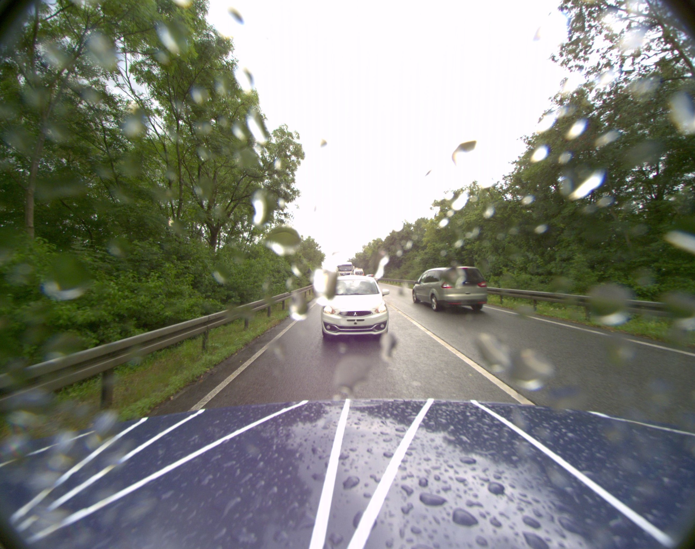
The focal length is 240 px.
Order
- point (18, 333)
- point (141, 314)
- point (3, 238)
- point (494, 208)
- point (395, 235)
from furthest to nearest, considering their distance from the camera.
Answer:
point (395, 235) > point (494, 208) > point (3, 238) > point (141, 314) > point (18, 333)

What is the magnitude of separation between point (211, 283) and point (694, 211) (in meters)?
18.8

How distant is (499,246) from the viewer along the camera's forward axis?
17189 millimetres

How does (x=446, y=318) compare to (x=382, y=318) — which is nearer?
(x=382, y=318)

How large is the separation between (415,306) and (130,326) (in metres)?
10.3

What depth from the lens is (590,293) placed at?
30.7ft

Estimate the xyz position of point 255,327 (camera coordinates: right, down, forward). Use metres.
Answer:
(-2.93, 1.58, 7.65)

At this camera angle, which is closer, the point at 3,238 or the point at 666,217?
the point at 3,238

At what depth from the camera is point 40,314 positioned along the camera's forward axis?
142 inches

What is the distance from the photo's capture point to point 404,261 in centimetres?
4332

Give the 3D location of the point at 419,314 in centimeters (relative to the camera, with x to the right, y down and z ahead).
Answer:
(280, 146, 967)

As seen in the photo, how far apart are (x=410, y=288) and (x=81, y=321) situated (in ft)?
76.8

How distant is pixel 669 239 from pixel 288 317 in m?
12.4

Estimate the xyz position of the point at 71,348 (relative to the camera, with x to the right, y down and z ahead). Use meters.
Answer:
(-3.98, 1.02, 3.51)

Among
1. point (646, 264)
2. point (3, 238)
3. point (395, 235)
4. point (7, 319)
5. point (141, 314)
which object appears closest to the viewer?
point (7, 319)

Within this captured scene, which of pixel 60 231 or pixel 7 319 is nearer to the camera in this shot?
pixel 7 319

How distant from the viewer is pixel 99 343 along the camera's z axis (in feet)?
14.5

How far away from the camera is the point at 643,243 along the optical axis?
9878 mm

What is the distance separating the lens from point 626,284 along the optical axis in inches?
339

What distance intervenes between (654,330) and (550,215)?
29.0 feet

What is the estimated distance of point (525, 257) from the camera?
1426 centimetres

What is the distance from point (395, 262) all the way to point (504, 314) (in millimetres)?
39380

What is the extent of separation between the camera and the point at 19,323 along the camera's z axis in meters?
3.19
